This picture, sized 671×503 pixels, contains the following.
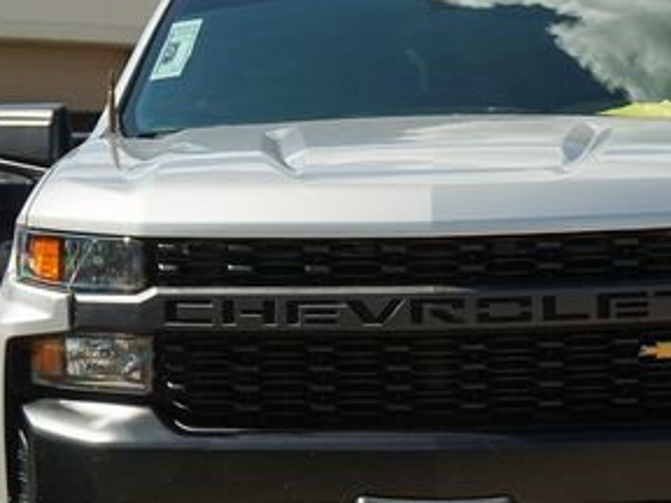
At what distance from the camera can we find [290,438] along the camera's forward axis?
4915mm

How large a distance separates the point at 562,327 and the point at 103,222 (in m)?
1.03

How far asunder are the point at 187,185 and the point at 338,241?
0.42 metres

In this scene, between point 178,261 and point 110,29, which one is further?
point 110,29

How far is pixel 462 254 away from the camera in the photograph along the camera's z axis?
194 inches

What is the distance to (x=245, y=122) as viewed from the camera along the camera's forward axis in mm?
6145

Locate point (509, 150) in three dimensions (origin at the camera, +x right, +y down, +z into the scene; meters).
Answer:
(0.40, -0.23, 5.35)

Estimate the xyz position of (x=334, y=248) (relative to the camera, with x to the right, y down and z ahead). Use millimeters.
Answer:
(-2, -7, 4946)

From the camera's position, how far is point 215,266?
197 inches

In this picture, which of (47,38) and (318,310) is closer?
(318,310)

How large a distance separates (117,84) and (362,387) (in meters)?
1.79

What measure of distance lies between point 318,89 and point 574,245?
1543 mm

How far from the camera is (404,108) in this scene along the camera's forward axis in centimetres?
619

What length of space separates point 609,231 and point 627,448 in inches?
18.1

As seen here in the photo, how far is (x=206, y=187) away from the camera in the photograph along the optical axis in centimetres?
513

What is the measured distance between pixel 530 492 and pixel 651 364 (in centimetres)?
38

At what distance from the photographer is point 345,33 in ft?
21.5

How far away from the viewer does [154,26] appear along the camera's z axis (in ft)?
22.1

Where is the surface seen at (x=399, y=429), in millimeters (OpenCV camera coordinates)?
(134, 375, 4924)

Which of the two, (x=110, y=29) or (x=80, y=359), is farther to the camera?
(x=110, y=29)

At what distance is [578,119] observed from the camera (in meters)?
5.92
